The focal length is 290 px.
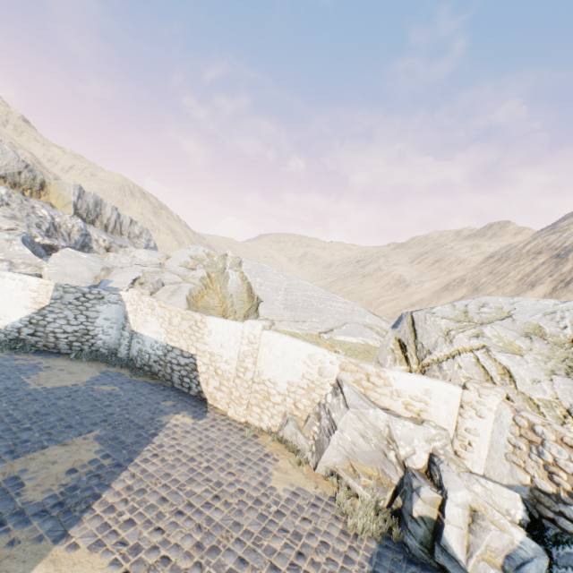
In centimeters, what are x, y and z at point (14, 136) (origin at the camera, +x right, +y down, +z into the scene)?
(-7107, -3923, 7494)

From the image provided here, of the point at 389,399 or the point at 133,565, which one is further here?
the point at 389,399

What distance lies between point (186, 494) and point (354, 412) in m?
4.19

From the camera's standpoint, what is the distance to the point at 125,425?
8000 mm

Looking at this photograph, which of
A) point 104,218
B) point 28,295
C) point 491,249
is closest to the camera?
point 28,295

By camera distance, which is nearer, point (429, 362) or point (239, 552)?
point (239, 552)

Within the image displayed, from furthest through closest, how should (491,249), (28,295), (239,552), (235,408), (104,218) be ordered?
(491,249)
(104,218)
(28,295)
(235,408)
(239,552)

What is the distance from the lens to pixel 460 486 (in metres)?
5.54

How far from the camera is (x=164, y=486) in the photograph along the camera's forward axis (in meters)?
6.10

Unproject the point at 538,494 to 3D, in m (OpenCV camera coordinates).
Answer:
(4.59, 3.79, 5.22)

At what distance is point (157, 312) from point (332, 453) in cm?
858

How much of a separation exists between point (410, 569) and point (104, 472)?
6.38 metres

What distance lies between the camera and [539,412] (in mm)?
6289

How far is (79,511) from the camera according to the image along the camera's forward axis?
17.0ft

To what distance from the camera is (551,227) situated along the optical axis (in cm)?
6606

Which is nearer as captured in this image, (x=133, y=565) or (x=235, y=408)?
(x=133, y=565)

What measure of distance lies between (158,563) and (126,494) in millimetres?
1672

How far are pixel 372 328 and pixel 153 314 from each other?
29.9ft

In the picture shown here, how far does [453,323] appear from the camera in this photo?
9.30 metres

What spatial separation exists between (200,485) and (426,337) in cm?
740

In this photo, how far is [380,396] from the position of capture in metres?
7.54

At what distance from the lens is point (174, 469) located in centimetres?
665

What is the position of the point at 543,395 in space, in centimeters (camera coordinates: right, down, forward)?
(574, 243, 641)
